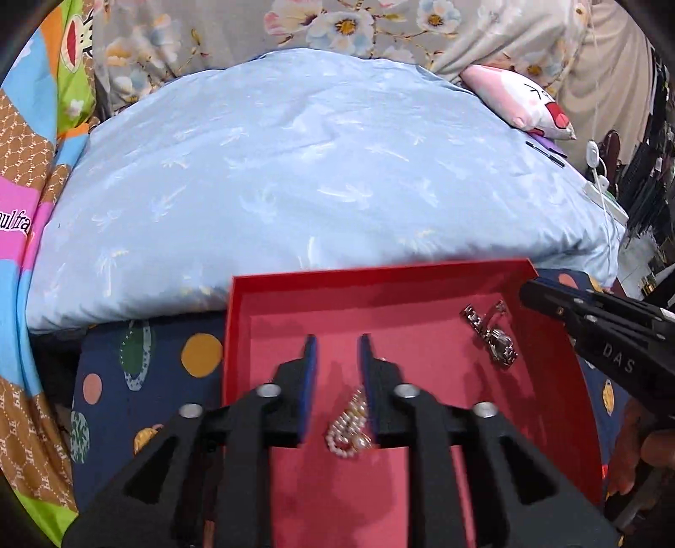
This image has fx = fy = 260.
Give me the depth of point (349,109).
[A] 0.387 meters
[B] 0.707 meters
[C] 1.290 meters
A
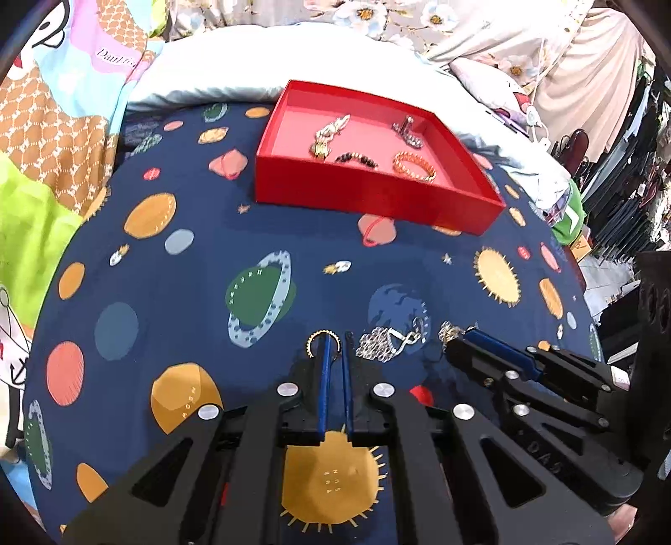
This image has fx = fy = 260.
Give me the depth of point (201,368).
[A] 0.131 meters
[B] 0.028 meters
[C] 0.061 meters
A
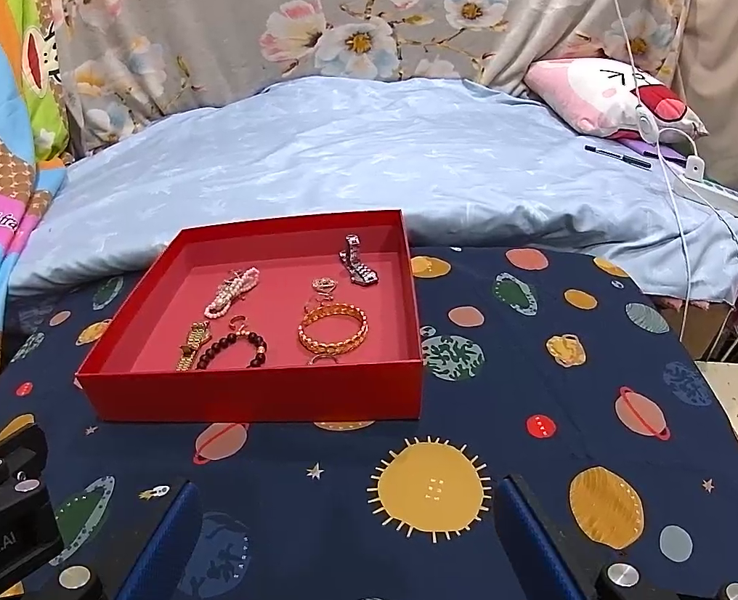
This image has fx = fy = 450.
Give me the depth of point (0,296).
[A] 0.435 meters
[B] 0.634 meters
A
